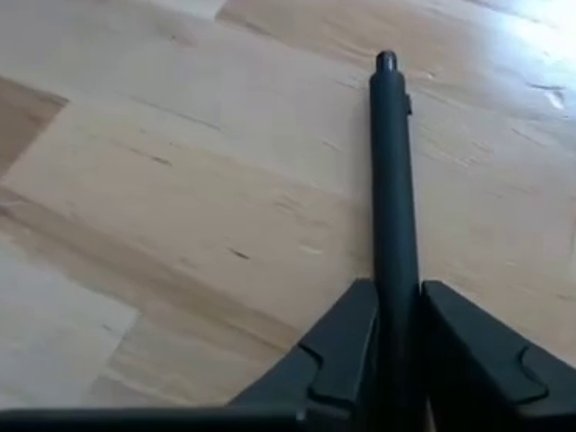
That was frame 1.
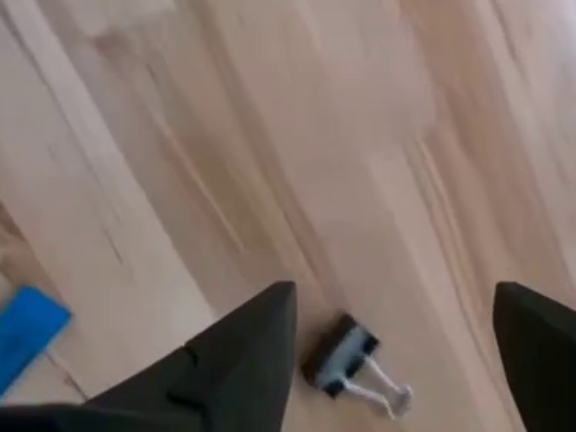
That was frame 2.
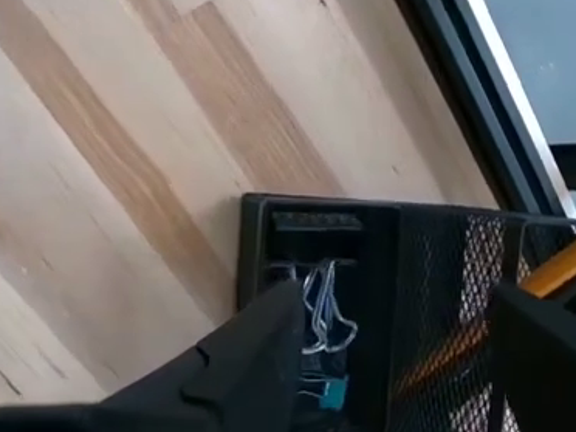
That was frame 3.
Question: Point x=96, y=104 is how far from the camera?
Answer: ~18.7 cm

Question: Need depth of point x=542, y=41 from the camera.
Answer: ~134.2 cm

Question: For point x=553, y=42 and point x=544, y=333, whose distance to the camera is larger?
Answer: Point x=553, y=42

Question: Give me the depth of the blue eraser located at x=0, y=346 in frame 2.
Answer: ~19.6 cm

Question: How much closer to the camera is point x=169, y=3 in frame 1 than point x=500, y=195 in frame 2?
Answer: 8.6 cm

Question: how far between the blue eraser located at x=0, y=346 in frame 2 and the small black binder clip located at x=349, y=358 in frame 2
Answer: ~13.3 cm

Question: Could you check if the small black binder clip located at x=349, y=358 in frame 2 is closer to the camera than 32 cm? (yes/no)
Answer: Yes

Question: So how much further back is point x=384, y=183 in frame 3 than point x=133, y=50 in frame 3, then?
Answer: ~3.2 cm

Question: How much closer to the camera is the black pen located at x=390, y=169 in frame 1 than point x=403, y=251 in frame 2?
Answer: 12.0 cm

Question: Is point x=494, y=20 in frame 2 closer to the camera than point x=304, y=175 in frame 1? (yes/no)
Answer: No

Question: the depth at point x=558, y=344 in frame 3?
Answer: ~7.3 cm

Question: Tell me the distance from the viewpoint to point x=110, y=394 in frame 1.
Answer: ~9.8 cm

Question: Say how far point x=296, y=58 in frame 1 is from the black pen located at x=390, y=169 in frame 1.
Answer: ~4.8 cm

